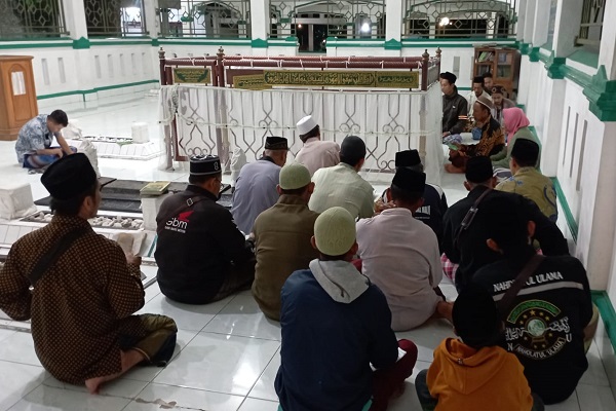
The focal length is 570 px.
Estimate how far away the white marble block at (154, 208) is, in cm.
462.5
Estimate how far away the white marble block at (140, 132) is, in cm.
802.3
